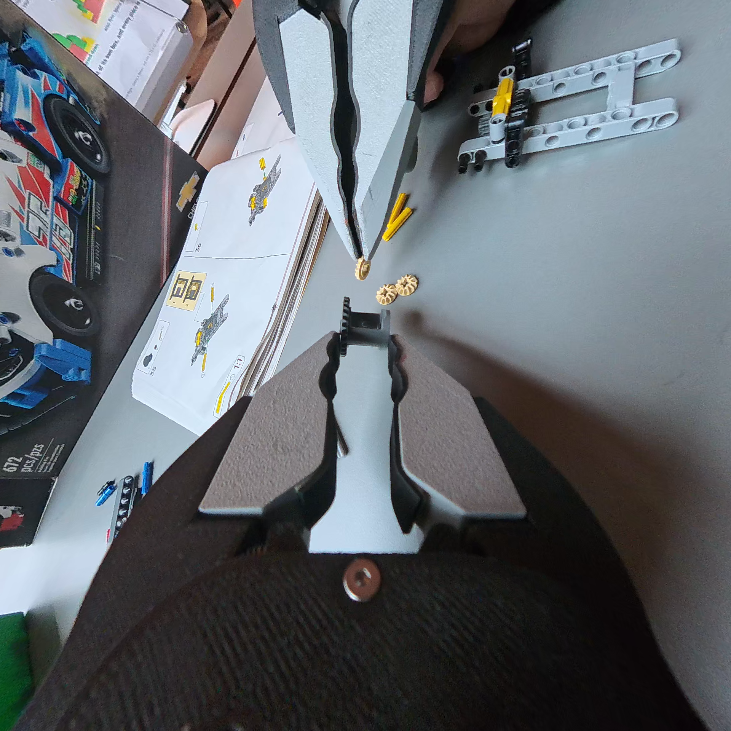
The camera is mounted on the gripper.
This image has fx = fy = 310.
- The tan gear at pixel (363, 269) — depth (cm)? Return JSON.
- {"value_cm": 16.2}
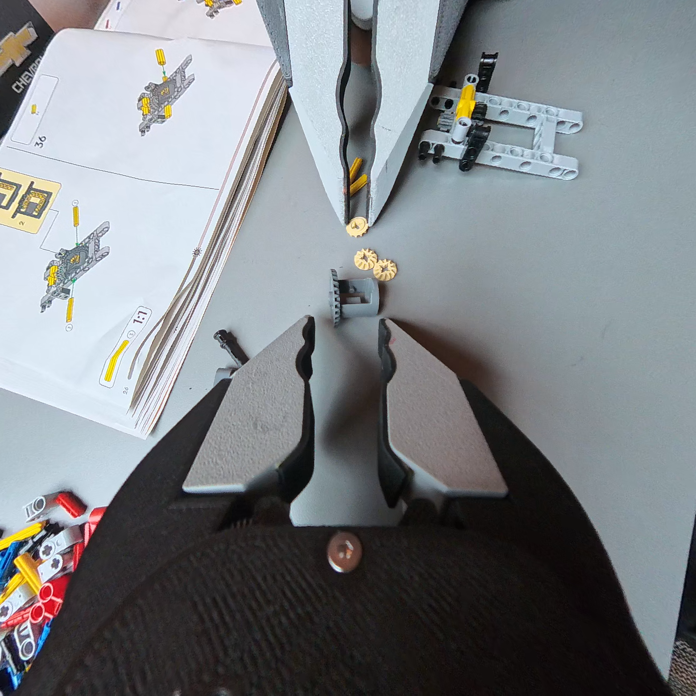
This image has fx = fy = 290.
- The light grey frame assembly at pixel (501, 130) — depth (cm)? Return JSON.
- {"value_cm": 17.6}
